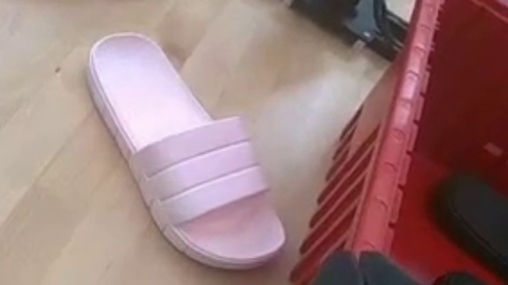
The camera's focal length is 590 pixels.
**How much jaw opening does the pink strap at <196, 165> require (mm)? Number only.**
95

